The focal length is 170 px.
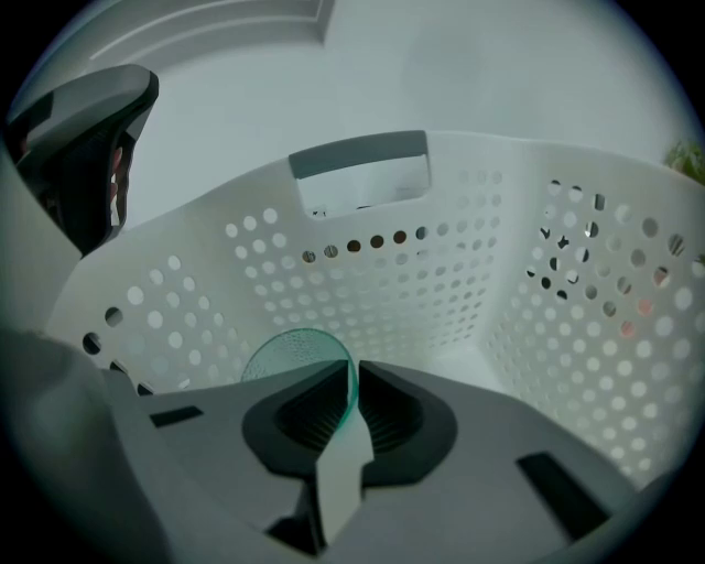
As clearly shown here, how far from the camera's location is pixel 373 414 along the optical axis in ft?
0.273

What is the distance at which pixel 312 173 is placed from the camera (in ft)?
0.279

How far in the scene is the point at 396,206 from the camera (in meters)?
0.095

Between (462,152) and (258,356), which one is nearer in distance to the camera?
(462,152)

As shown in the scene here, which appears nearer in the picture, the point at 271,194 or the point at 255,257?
the point at 271,194

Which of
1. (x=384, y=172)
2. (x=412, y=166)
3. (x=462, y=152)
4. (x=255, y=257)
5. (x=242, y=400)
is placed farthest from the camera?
(x=384, y=172)

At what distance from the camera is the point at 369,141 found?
0.076 meters

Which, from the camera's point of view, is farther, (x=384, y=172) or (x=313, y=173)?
(x=384, y=172)

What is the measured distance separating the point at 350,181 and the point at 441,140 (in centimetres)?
66.3

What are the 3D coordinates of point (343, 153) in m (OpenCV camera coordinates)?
(-0.006, -0.069, 0.080)

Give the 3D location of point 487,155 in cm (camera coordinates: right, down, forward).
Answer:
(8.7, -8.0, 7.5)

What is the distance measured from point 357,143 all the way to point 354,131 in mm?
635

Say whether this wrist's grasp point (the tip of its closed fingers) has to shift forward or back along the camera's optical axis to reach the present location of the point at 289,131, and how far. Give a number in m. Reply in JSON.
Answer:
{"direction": "forward", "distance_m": 0.352}

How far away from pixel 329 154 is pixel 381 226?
5.3 cm

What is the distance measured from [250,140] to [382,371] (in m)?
0.712

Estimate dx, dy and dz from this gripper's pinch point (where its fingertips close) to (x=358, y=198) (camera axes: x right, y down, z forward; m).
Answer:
(0.028, -0.401, 0.579)

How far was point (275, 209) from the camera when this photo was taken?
0.305ft

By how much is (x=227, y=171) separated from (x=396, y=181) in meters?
0.564

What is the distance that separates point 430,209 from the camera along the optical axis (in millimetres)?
97

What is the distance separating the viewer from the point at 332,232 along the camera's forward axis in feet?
0.339

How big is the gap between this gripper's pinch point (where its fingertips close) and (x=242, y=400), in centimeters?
6.8

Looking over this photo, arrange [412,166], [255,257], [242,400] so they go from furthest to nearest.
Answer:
[412,166], [255,257], [242,400]

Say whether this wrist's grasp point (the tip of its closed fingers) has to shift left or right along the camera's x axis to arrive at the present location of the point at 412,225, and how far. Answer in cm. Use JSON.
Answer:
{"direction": "right", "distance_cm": 4.5}

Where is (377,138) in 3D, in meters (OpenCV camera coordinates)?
(0.013, -0.076, 0.075)

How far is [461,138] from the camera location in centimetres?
7.1

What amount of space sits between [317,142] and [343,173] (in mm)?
158

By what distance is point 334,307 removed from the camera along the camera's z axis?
0.137 meters
